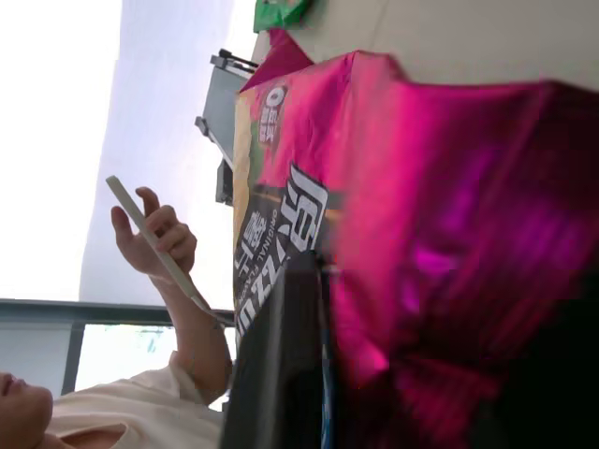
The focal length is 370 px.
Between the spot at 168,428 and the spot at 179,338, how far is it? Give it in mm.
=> Close to 141 millimetres.
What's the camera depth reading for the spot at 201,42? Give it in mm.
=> It's roughly 836 millimetres from the lens.
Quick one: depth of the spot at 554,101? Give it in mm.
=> It's roughly 71 millimetres from the lens.
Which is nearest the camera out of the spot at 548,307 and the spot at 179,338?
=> The spot at 548,307, it seems.
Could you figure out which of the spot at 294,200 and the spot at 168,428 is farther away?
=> the spot at 168,428
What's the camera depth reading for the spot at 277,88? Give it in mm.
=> Approximately 135 millimetres.
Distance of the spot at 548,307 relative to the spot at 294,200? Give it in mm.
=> About 71 millimetres apart.
